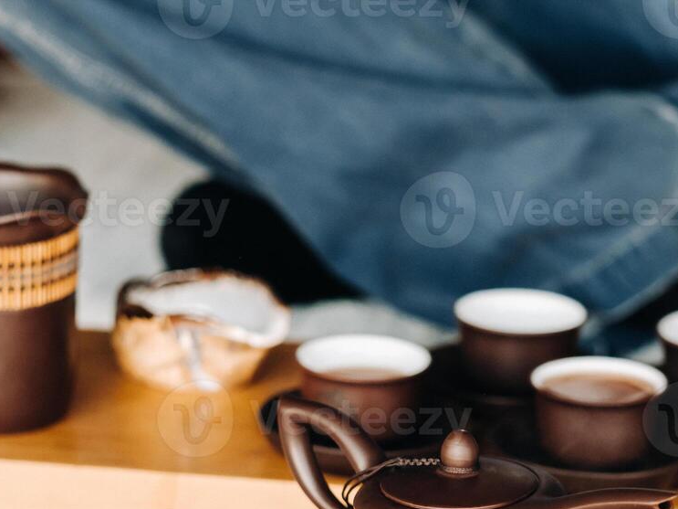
Compute the depth of the surface at (239, 80) in camera coordinates. Roughly is fine. Answer in a sentence. Looking through the camera, the surface at (239, 80) is about 1.26 metres away.
How far into the scene is the surface at (142, 466), counting from the camera? Roughly is fine. Answer in a sentence. The estimated depth of the surface at (142, 466) from the camera is 1.00 metres.
Find the depth of the teapot lid. Roughly is fine. Answer in a sentence. The distance from the camera to the teapot lid is 0.81 metres.
What's the camera's distance to the surface at (475, 82)? Roughly is fine. Answer in a sentence. In this image, the depth of the surface at (475, 82) is roughly 1.27 metres.
i need the depth for the surface at (40, 426)
Roughly is fine. Answer in a sentence. The camera is separated from the surface at (40, 426) by 1.04 metres.
